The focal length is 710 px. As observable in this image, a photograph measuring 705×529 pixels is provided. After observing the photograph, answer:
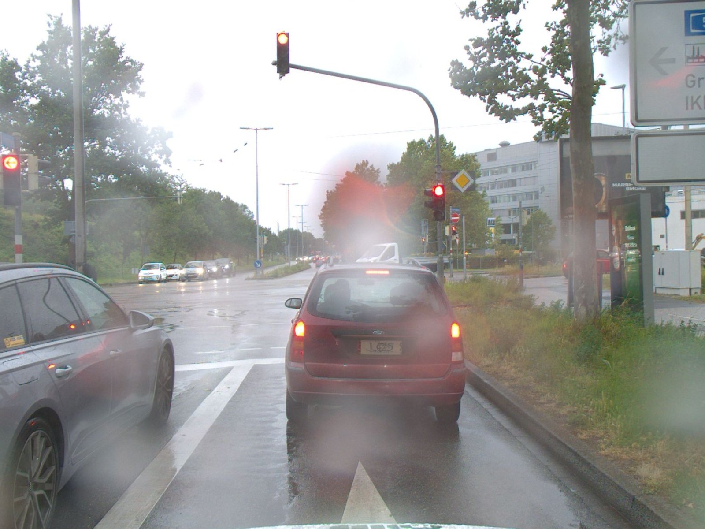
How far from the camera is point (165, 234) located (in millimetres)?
75342

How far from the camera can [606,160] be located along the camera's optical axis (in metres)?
6.99

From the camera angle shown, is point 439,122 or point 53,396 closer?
point 53,396

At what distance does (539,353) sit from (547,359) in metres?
0.42

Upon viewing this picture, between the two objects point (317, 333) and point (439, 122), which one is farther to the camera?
point (439, 122)

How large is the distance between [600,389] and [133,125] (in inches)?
2431

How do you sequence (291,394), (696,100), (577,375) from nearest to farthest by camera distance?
(291,394), (696,100), (577,375)

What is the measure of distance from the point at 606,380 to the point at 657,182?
1970 millimetres

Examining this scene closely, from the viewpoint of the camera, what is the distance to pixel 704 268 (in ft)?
81.9

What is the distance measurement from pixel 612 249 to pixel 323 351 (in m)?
3.08

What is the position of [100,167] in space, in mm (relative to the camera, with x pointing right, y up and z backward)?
(-20798, 7659, -58646)

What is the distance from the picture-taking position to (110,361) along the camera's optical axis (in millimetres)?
4802

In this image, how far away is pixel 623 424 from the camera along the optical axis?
273 inches

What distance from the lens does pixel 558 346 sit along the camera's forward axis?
382 inches

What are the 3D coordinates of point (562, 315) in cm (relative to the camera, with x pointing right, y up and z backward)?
(363, -84, -1232)

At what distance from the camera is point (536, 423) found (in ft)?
21.7

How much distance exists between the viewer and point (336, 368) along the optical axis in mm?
6083

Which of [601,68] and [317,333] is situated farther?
[601,68]

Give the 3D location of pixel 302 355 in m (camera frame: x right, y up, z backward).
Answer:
(-0.44, -0.75, -6.18)

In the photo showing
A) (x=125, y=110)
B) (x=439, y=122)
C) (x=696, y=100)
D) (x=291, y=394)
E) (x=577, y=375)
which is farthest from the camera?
(x=125, y=110)

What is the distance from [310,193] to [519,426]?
3.09 meters

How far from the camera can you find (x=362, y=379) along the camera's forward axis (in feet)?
19.9

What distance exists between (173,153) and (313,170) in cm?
6229
